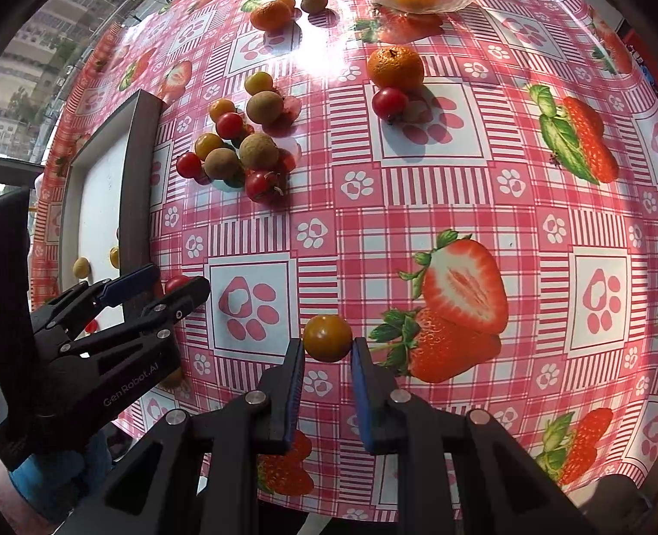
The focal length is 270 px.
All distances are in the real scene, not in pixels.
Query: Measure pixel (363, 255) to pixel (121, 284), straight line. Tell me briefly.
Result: 16.7 centimeters or so.
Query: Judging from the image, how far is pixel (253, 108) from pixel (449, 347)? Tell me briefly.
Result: Around 19.5 centimeters, point to point.
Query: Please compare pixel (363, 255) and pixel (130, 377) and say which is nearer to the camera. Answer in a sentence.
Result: The nearer one is pixel (130, 377).
